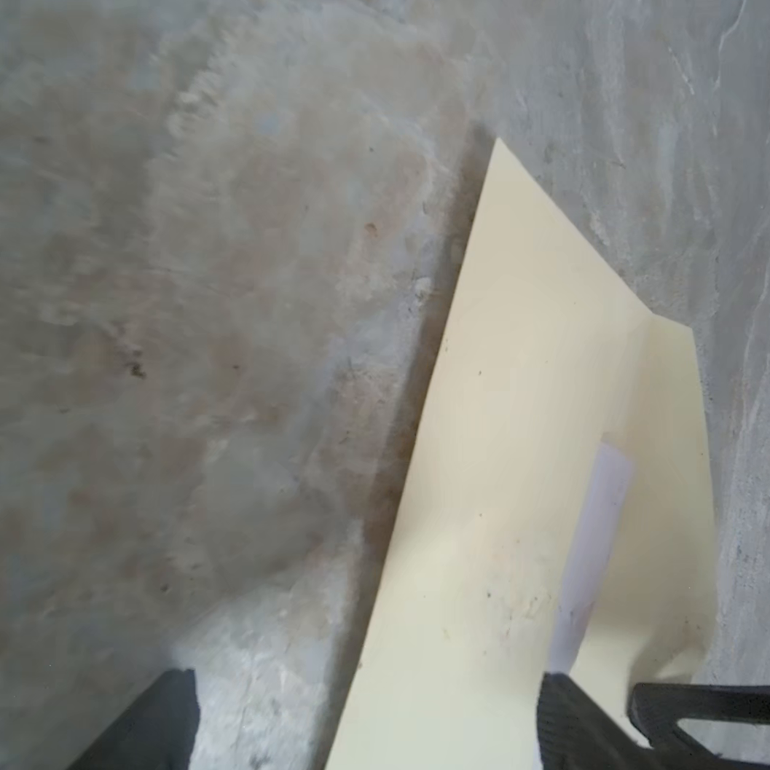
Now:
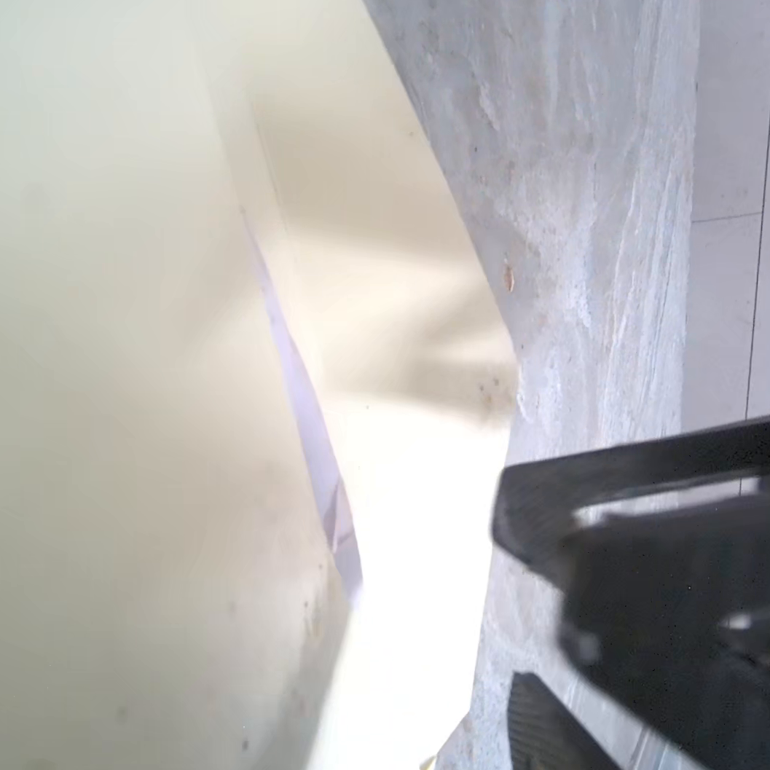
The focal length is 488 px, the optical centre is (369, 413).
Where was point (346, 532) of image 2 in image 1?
moved
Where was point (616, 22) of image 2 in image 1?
[742, 124]
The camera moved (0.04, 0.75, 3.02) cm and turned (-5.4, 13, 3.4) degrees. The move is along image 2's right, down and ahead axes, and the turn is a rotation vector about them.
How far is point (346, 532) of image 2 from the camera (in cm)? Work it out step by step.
Match in image 1: it moved, so can't triangulate
Depth by eye ≈ 12.1 cm
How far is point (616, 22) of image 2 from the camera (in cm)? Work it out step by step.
Match in image 1: (742, 124)
Lens distortion: small, but non-square pixels can throw off triangulation
Depth by eye ≈ 24.2 cm
